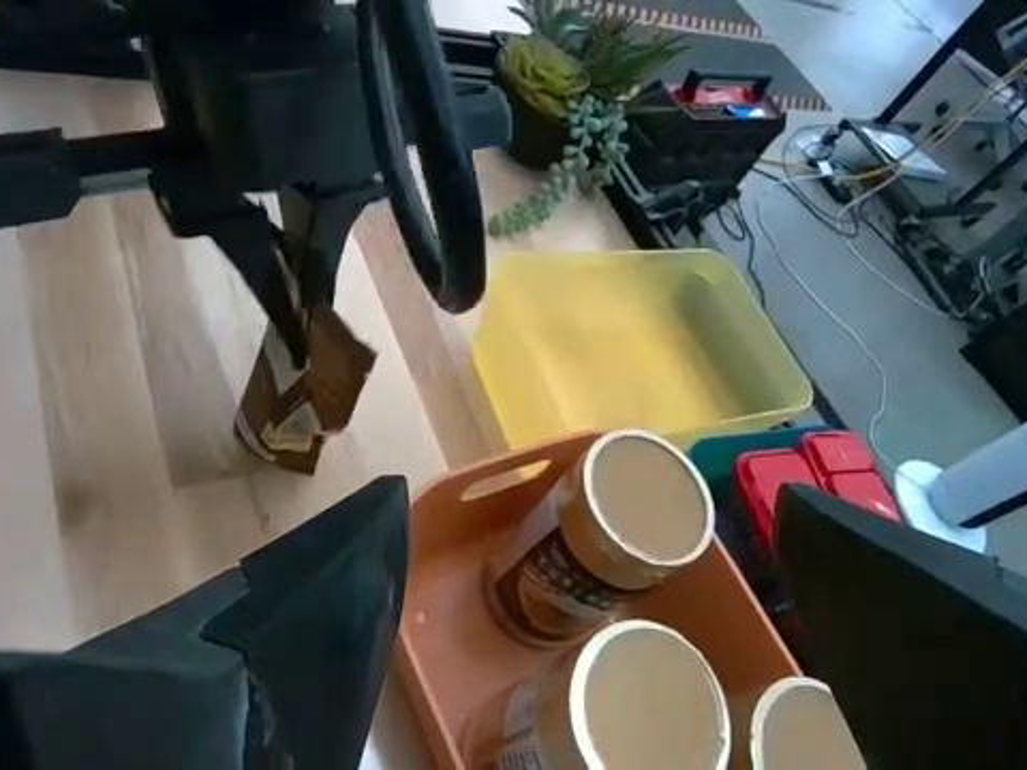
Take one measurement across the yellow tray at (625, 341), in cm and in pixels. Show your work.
True size ≈ 20.2 cm
Edge pixels: (473, 350), (783, 346)
Size in pixels = √((783 − 473)² + (350 − 346)²) = 310 px
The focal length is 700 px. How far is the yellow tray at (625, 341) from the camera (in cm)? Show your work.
Depth = focal length × true size ÷ size in pixels = 700 × 20.2 ÷ 310 = 45.6 cm
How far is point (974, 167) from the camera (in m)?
3.265
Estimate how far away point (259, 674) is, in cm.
6.2
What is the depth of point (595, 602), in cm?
28.5
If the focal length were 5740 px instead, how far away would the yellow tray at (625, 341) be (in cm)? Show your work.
Depth = focal length × true size ÷ size in pixels = 5740 × 20.2 ÷ 310 = 374.0 cm
